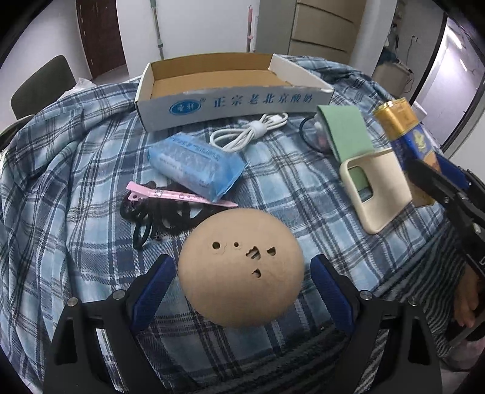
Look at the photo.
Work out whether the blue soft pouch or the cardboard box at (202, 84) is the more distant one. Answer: the cardboard box
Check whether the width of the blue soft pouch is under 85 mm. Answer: yep
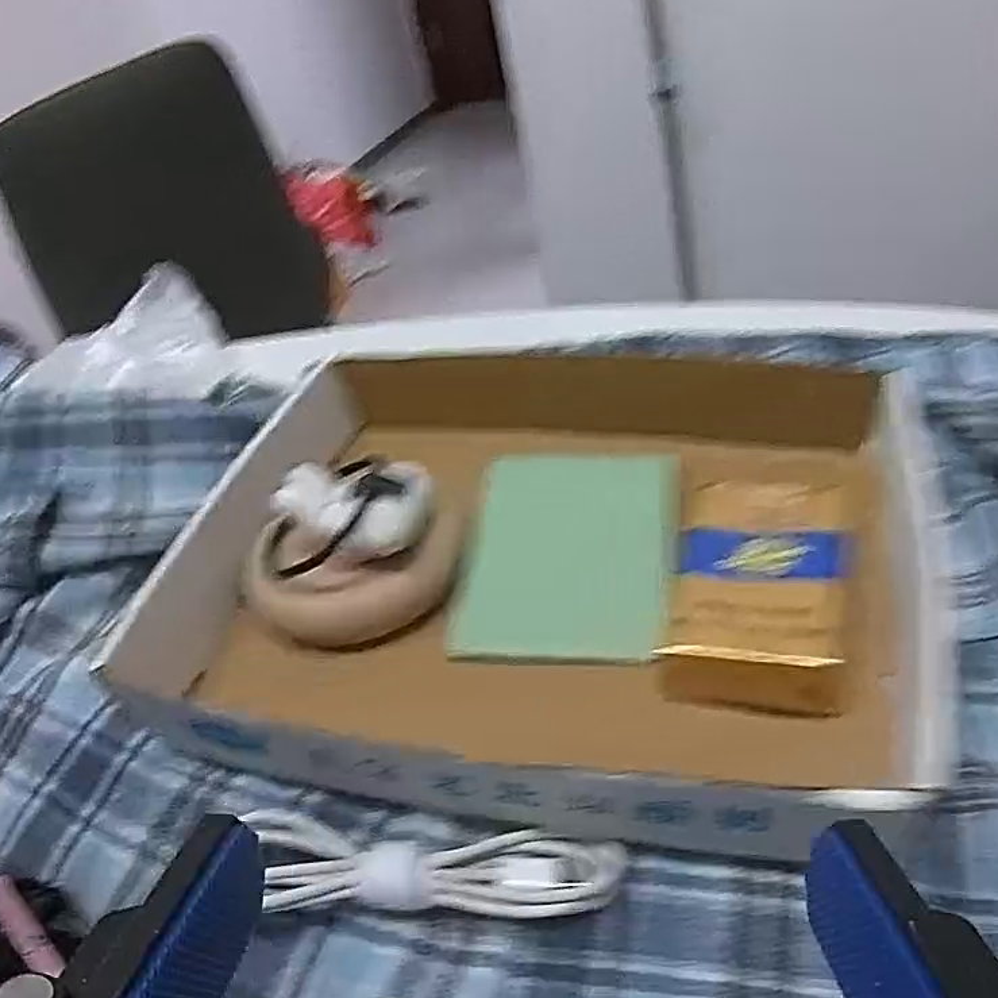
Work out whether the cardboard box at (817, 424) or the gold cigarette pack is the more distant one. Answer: the cardboard box
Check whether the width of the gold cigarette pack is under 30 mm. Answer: nope
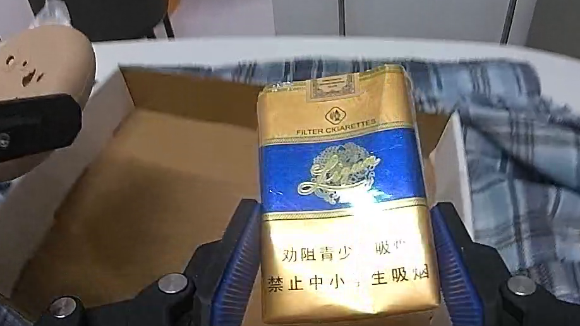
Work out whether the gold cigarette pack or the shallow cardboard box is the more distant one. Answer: the shallow cardboard box
